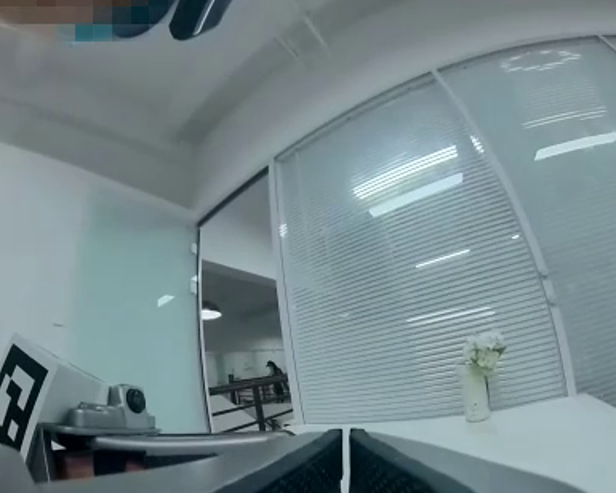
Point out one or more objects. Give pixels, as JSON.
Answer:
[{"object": "small white side table", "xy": [607, 458]}]

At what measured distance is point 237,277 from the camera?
2673 mm

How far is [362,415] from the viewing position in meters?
0.791

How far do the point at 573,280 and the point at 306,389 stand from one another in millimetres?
1155

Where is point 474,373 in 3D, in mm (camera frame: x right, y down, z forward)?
(480, 350, 531)

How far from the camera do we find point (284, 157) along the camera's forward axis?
1644mm

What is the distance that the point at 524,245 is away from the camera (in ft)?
2.150

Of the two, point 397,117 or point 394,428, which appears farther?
point 397,117

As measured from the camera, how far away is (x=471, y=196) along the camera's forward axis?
0.837 meters

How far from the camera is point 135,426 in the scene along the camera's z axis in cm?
12.0

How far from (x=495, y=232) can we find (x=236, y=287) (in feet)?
11.606

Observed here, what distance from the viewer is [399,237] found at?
0.970m

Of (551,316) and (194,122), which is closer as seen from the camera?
(551,316)

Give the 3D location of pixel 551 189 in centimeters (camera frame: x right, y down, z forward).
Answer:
(85.2, -27.0, 64.5)

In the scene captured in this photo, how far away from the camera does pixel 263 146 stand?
70.76 inches

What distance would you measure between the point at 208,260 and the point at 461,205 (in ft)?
6.819

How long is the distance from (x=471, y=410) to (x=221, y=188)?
2095mm

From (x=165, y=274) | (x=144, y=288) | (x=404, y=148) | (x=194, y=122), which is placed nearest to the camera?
(x=404, y=148)
